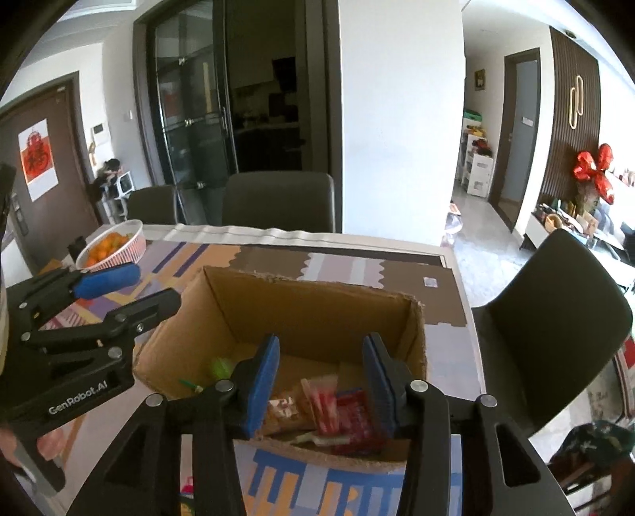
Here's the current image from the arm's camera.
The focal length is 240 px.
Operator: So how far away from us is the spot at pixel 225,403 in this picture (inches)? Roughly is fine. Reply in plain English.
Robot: The camera sees the spot at pixel 225,403 at a depth of 3 in.
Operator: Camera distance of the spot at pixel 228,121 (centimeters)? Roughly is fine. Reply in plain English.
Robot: Looking through the camera, the spot at pixel 228,121 is about 124 cm away.
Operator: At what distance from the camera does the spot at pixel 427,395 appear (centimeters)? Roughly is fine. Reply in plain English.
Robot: From the viewpoint of this photo, the spot at pixel 427,395 is 7 cm away.
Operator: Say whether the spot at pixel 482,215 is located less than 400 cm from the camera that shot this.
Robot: yes
